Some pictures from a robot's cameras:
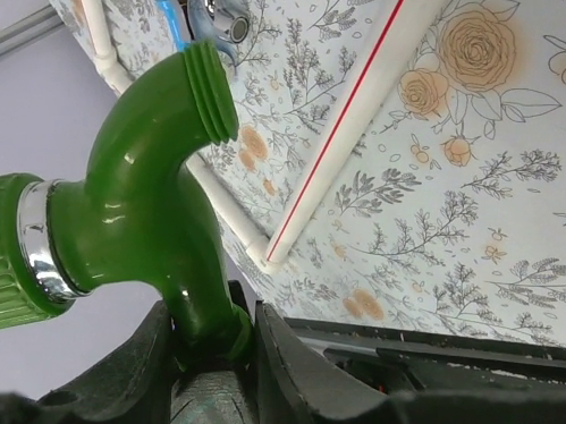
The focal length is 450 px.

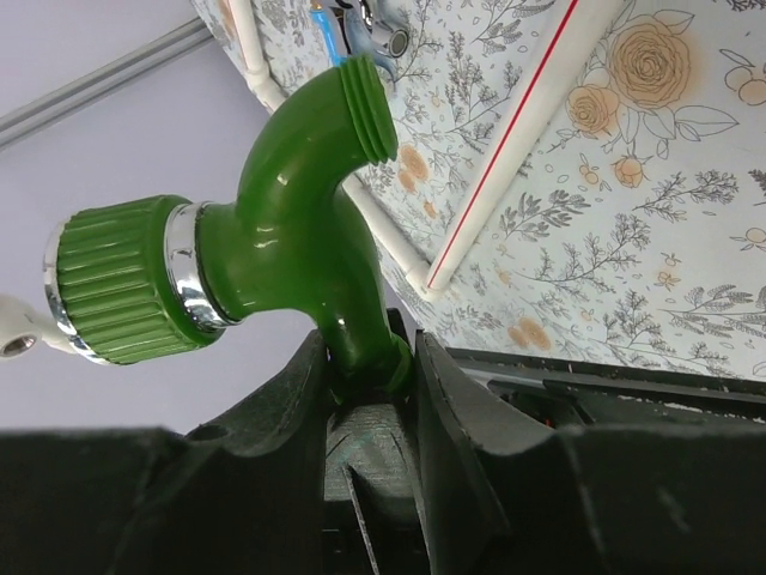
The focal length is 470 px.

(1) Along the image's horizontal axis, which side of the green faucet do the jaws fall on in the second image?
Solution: right
